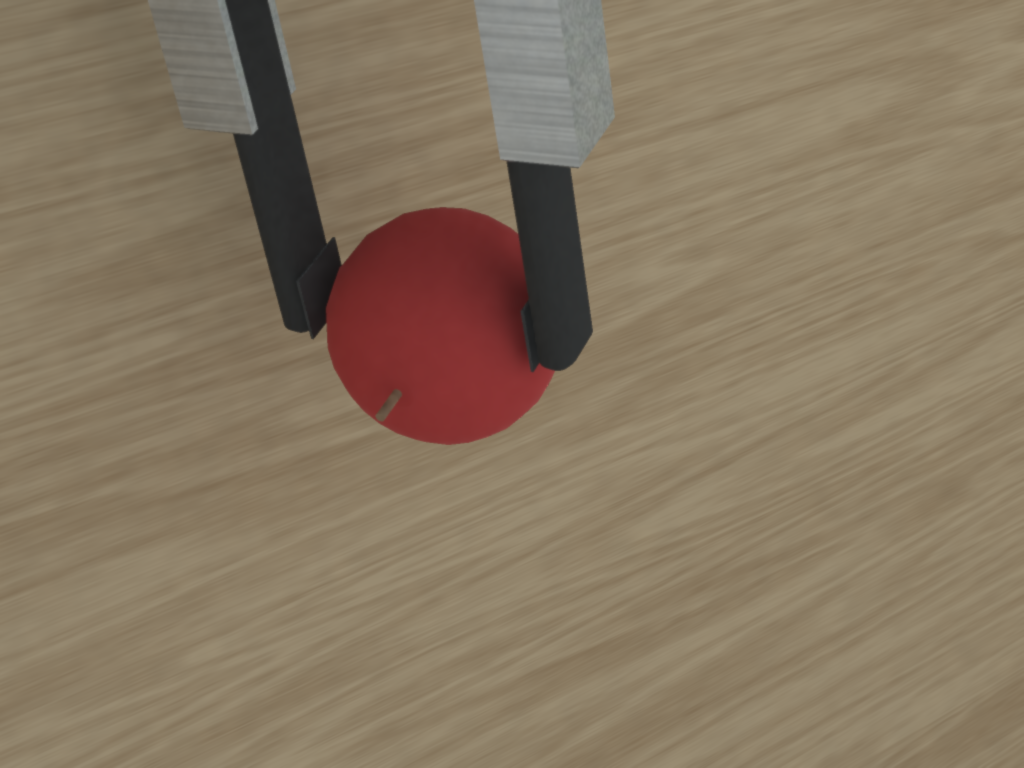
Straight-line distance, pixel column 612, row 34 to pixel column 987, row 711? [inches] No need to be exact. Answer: roughly 19 in
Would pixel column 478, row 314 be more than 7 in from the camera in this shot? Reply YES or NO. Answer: YES
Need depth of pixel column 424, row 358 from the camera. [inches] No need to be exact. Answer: roughly 18 in
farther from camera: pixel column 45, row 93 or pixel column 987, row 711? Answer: pixel column 987, row 711
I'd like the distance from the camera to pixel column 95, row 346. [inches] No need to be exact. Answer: roughly 19 in
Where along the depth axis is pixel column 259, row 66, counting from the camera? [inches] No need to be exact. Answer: roughly 17 in
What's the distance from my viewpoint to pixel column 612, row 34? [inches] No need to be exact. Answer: roughly 22 in
